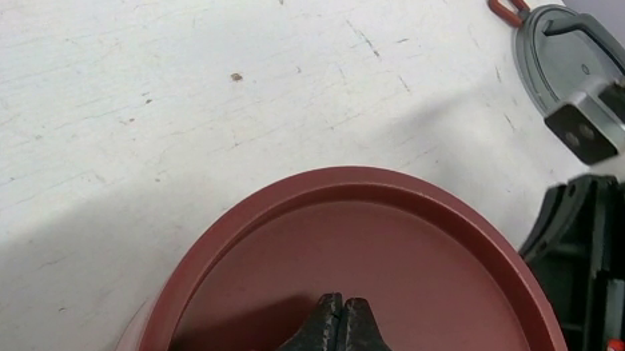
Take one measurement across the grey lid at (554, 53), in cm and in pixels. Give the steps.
True size ~ 8.3 cm
Edge pixels: (519, 71), (604, 30)
Apparent size = sqrt((604 - 519)**2 + (71 - 30)**2) = 94 px
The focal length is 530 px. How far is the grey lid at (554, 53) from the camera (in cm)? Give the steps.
Distance = focal length * true size / apparent size = 530 * 8.3 / 94 = 46.8 cm
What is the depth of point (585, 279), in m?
0.258
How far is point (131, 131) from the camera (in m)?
0.267
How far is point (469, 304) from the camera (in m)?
0.176
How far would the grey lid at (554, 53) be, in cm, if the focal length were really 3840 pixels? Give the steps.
Distance = focal length * true size / apparent size = 3840 * 8.3 / 94 = 339.1 cm
